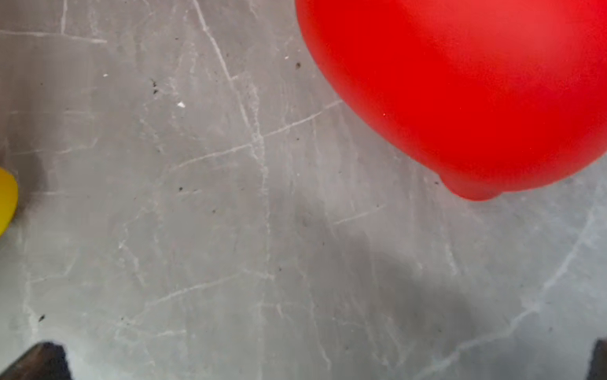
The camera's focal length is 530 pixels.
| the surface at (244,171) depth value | 0.21 meters |
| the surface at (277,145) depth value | 0.21 meters |
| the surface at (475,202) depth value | 0.20 meters |
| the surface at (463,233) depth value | 0.20 meters |
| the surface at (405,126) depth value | 0.14 meters |
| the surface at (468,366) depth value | 0.19 meters |
